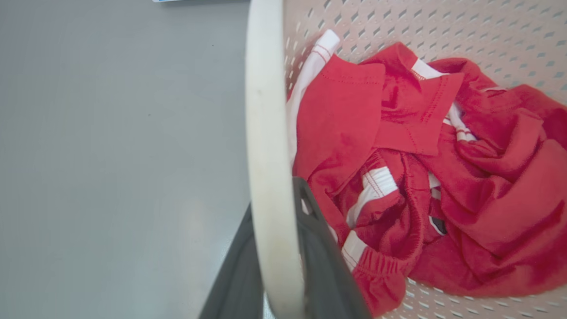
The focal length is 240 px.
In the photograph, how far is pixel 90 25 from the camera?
22.9cm

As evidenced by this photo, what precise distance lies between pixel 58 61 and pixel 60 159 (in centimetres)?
9.5

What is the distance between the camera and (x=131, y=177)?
8.36 inches

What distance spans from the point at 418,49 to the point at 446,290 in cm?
21.6

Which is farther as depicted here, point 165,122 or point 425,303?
point 165,122

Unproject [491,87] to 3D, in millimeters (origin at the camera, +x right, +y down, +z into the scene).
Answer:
(199, -69, 218)

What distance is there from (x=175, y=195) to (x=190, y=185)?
0.01 metres

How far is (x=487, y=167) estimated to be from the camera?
19.7 centimetres

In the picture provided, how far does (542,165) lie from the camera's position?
17.8cm

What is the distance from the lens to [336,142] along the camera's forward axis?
0.18 meters

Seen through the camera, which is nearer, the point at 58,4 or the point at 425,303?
the point at 425,303

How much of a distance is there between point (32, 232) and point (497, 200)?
391 millimetres

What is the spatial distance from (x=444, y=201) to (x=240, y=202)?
0.19 m

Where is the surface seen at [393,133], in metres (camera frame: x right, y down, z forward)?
(0.092, -0.022, 0.197)

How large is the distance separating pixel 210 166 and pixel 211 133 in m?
0.03

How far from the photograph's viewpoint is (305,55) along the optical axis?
0.18 meters

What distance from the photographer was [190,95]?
0.769ft

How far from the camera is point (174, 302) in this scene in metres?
0.20

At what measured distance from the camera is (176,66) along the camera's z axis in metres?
0.24

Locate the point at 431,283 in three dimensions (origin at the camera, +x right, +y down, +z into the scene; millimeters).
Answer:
(128, 108, 195)

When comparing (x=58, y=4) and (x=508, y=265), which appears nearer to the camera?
(x=508, y=265)
